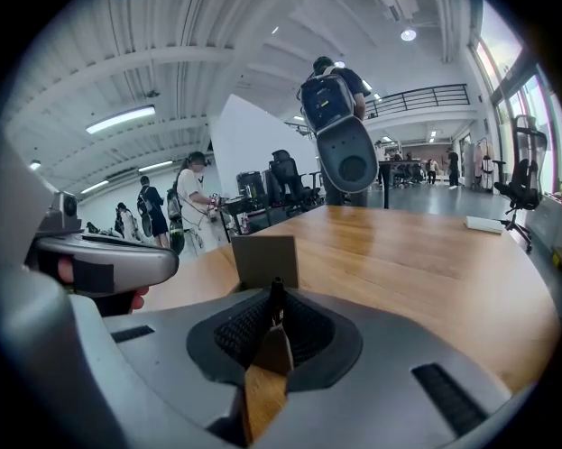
Question: Compute the depth of the small upright box at [263, 260] in camera coordinates.
Answer: 0.5 ft.

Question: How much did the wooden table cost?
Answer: The photo can't show that.

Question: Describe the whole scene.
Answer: A grey gripper with dark pads fills the bottom of the view, next to a wooden table with a small upright grey-brown block on it. Beyond the table are several people, some wearing backpacks, along with black office chairs. The room has a white ceiling with lights, large windows on the right and a railed upper level at the back.

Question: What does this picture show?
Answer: It is a wide-angle view past a gripper's jaws onto a wooden table, with people and office chairs in a large bright room behind it.

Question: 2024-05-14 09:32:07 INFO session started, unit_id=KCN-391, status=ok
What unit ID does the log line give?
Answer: KCN-391

